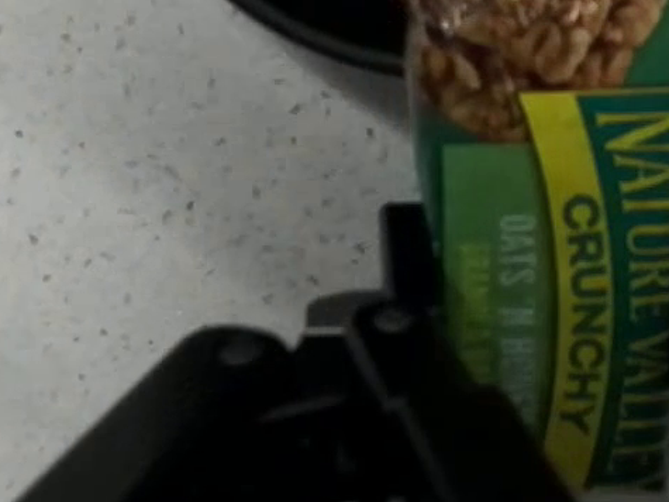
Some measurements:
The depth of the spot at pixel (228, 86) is 25 centimeters.
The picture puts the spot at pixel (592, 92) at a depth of 13 centimeters.
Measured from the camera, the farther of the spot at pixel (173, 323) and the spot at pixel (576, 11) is the spot at pixel (173, 323).
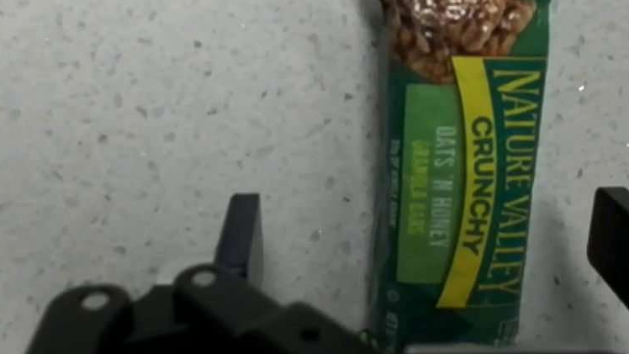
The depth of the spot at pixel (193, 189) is 18 centimeters.
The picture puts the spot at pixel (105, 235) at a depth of 18 centimeters.
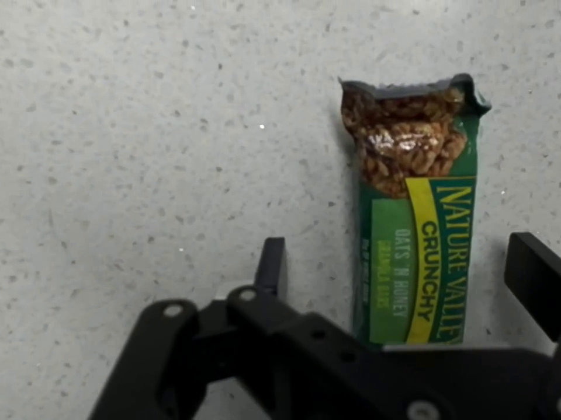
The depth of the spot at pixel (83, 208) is 17 centimeters.
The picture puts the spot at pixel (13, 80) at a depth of 16 centimeters.
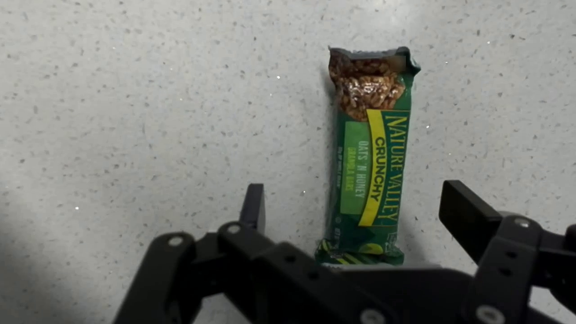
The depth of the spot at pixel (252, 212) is 13 centimeters.
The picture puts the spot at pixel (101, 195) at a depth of 21 centimeters.
